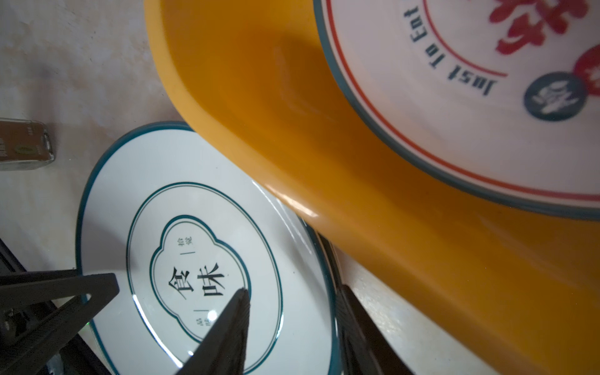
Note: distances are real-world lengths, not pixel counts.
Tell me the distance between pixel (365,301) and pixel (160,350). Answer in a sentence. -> The actual distance between pixel (365,301) and pixel (160,350) is close to 6.3 inches.
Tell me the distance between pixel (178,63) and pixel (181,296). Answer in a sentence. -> The actual distance between pixel (178,63) and pixel (181,296) is close to 5.9 inches.
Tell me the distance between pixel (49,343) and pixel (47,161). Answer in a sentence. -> The actual distance between pixel (49,343) and pixel (47,161) is close to 7.5 inches.
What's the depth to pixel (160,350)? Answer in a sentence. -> Pixel (160,350) sits 6.4 inches from the camera.
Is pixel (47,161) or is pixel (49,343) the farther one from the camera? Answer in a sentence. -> From the camera's viewpoint, the farther of pixel (47,161) and pixel (49,343) is pixel (47,161).
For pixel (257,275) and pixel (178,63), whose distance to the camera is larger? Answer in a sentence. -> Of pixel (257,275) and pixel (178,63), the one with the larger depth is pixel (257,275).
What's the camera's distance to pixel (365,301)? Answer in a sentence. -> The distance between the lens and pixel (365,301) is 5.1 inches.
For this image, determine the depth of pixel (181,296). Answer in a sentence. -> The distance from the camera to pixel (181,296) comes out to 6.0 inches.
